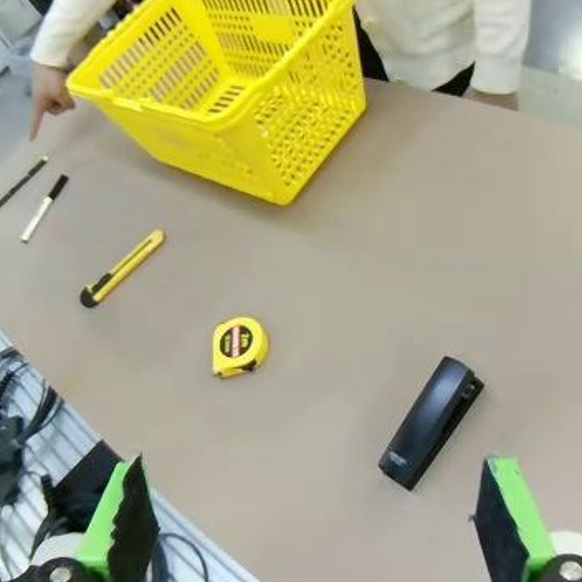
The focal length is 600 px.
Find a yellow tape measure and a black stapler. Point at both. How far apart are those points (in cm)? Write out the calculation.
Yellow tape measure: pixel (238, 341), depth: about 63.3 cm
Black stapler: pixel (452, 387), depth: about 48.9 cm
Offset across the image: about 19.6 cm
Depth offset = 63.3 - 48.9 = 14.4 cm
Distance = sqrt(offset across the image^2 + depth offset^2) = sqrt(19.6^2 + 14.4^2) = 24.3 cm
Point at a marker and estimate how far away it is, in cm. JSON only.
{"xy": [48, 200], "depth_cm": 94.4}
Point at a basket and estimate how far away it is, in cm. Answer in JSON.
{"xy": [232, 73], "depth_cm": 91.1}
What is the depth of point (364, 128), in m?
0.76
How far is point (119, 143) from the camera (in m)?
0.96
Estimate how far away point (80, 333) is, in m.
0.76
